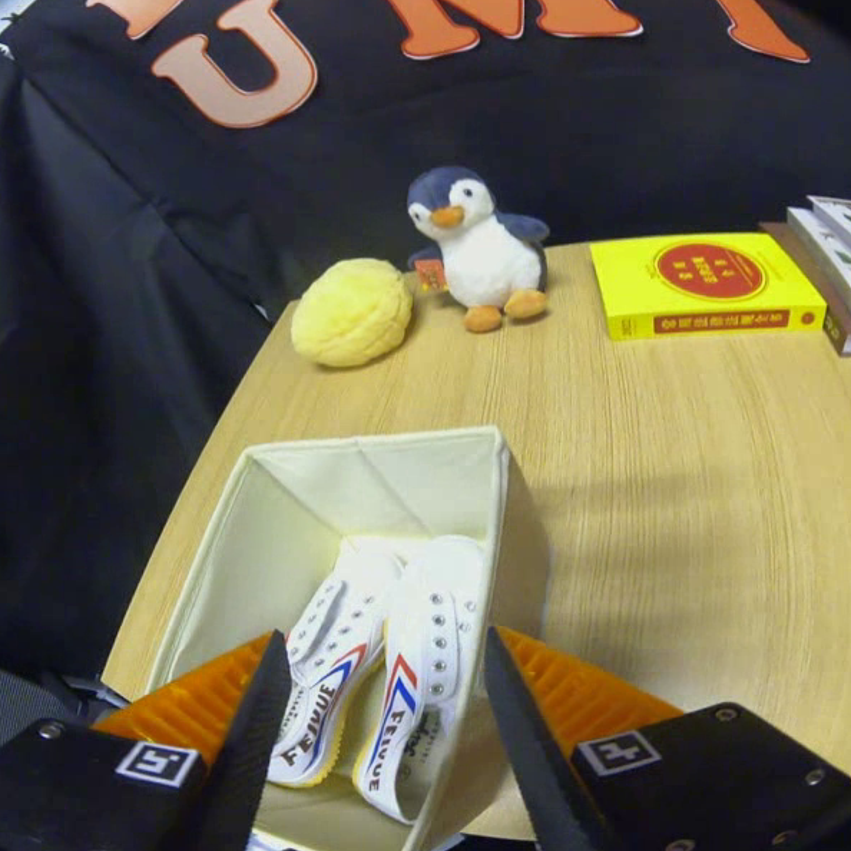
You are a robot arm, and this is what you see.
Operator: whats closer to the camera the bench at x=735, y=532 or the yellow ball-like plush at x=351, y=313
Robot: bench
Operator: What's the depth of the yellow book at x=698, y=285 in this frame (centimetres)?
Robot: 40.3
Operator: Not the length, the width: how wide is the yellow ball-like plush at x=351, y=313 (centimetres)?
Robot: 15.2
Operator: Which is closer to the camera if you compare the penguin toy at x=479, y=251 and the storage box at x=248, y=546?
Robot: storage box
